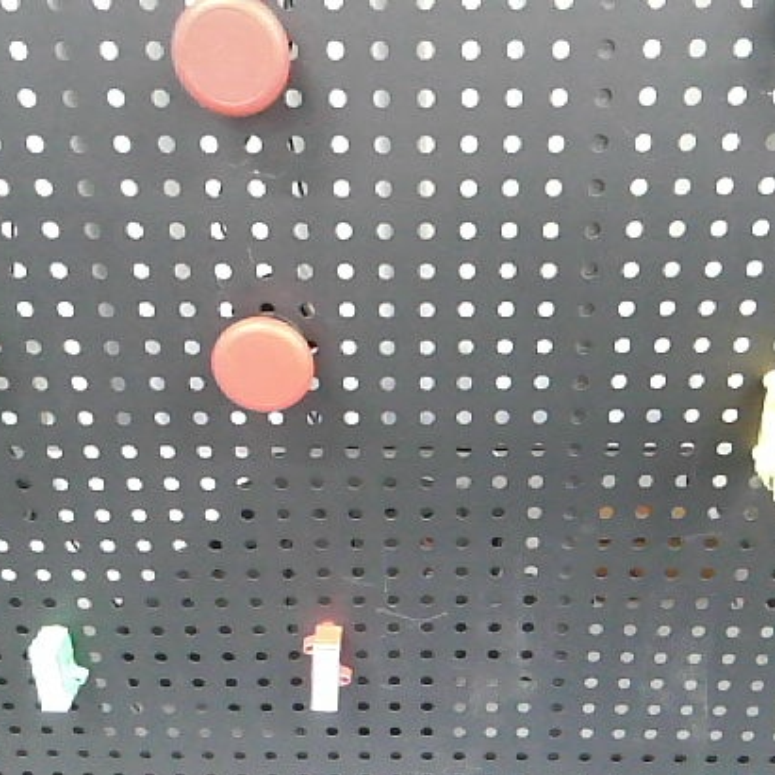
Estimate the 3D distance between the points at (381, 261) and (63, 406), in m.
0.15
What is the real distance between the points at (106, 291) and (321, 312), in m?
0.08
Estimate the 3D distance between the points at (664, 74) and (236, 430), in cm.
21.6
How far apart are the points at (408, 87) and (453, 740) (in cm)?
30.8
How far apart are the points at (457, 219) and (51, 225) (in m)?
0.15
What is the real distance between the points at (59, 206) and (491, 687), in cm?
28.7
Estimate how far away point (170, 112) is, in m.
0.34
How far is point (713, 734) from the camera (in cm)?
46.4
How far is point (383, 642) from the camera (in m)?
0.44
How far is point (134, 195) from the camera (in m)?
0.35
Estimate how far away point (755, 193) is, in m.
0.35
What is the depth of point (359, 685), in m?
0.45
